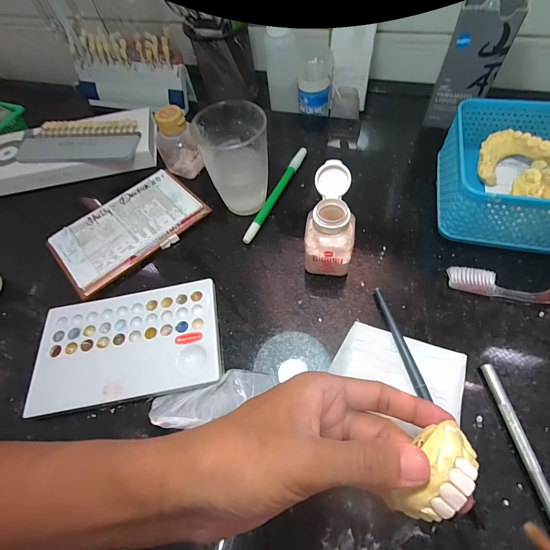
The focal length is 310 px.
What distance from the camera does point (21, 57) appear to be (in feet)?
2.27

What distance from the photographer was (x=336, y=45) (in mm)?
375

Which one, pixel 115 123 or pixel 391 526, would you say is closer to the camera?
pixel 391 526

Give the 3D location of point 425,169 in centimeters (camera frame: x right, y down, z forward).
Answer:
(17.0, -12.0, 35.2)

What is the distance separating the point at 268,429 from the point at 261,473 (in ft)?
0.07

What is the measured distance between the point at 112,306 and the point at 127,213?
0.357 feet

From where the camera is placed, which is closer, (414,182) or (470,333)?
(470,333)

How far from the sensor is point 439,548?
0.622ft

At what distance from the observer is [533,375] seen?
0.762ft

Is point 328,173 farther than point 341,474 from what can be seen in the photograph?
Yes

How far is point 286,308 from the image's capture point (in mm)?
279

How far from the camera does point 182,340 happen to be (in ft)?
0.86

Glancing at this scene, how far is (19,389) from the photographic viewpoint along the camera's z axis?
10.20 inches

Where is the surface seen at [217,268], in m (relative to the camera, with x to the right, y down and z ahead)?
(-0.057, -0.007, 0.309)

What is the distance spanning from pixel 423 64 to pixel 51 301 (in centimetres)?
57.3

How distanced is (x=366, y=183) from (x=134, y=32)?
357 millimetres

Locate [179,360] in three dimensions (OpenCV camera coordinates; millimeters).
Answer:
(-77, 70, 253)

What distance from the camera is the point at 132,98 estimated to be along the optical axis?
45.6 centimetres

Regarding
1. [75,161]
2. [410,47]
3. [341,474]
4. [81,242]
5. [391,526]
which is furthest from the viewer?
[410,47]

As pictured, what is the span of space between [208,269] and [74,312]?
0.411 ft

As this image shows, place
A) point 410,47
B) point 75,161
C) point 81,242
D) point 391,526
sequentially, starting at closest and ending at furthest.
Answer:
point 391,526
point 81,242
point 75,161
point 410,47

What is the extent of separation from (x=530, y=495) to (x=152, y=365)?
0.28 meters

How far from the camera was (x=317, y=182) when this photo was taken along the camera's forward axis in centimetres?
25.8
